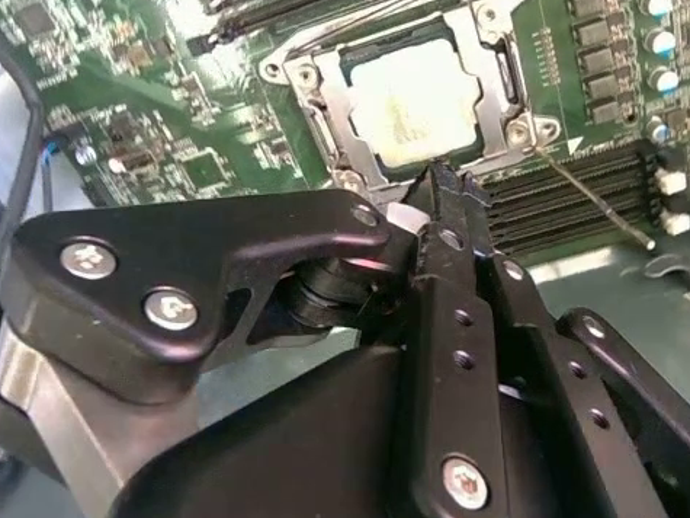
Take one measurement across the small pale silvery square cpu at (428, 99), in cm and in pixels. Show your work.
Actual size: about 4.9 cm
Edges: (353, 123), (478, 84)
Size in the image = sqrt((478 - 353)^2 + (123 - 84)^2) = 131 px
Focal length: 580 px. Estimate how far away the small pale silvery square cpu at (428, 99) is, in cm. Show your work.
Depth = focal length * actual size / size in the image = 580 * 4.9 / 131 = 21.7 cm
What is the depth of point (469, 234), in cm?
13.4
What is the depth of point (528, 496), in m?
0.073
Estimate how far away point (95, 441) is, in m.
0.063
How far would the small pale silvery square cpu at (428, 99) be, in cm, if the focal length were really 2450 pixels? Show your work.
Depth = focal length * actual size / size in the image = 2450 * 4.9 / 131 = 91.6 cm
